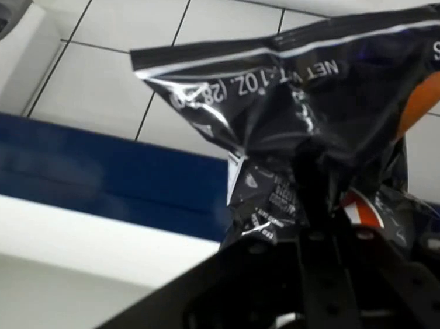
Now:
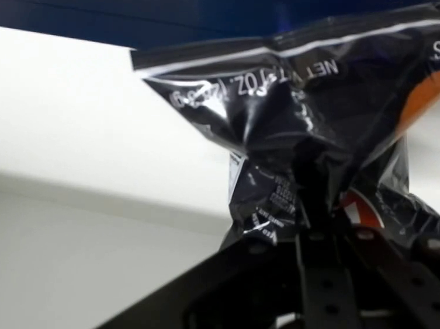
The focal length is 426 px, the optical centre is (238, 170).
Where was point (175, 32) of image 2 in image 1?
[158, 205]
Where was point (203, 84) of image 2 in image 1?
moved
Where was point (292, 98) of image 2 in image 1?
moved
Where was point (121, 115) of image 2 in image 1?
[113, 242]
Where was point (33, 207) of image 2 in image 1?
[28, 277]
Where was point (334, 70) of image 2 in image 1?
moved
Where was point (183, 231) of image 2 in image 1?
hidden
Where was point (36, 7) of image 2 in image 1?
[55, 179]
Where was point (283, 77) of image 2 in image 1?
moved
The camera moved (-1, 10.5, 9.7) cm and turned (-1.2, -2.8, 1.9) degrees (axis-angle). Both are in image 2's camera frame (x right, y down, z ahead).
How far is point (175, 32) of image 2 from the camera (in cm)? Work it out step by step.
Same point in image 1: (158, 205)
Lens distortion: small
Without the rotation = (158, 205) rotated by (1.2, 2.8, -1.9) degrees = (181, 198)
Shift in y = 198 - 32 = 166 px
Pixels from centre = 198 - 170 = 28 px
Depth = (focal length * move down - pixels from centre * move ahead) / shift = (426 * 10.5 - 28 * 9.7) / 166 = (4473 - 271.6) / 166 = 4201.4 / 166 = 25.3 cm
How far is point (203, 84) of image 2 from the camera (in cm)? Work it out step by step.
Same point in image 1: it moved, so can't triangulate
Depth: about 12.3 cm
